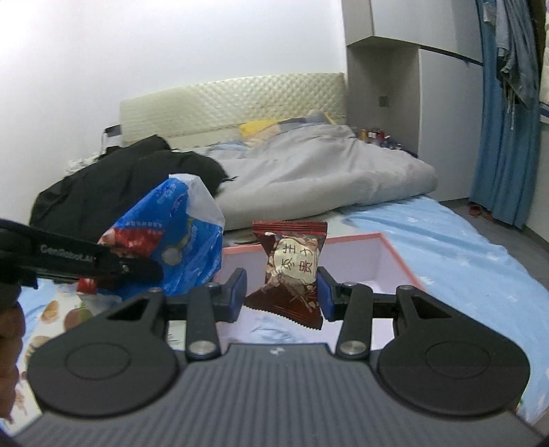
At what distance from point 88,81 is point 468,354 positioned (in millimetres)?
2549

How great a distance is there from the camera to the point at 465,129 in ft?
5.010

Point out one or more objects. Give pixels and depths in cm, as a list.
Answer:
- pink box (356, 260): 48.8 cm
- dark red snack packet (292, 271): 13.6 cm
- wardrobe (441, 101): 141.2 cm

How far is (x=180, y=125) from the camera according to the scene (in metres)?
1.764

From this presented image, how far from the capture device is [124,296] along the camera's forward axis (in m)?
0.166

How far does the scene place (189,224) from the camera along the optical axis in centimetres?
20.0

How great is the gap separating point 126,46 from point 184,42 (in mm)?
525

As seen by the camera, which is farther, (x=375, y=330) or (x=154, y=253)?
(x=375, y=330)

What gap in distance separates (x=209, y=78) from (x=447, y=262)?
192.6 centimetres

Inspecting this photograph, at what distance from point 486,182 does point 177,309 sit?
2.436 metres

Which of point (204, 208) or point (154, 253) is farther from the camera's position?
point (204, 208)

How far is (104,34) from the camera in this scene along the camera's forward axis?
1.364 metres

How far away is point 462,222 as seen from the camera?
2.211 feet

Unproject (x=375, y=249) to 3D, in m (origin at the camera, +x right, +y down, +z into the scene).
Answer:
(0.198, 0.052, 0.476)

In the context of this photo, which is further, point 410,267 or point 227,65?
point 227,65

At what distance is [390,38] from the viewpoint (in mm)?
1187

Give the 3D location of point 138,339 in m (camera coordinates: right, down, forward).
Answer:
(-0.035, 0.031, 0.055)

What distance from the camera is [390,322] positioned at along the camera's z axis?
39.6cm
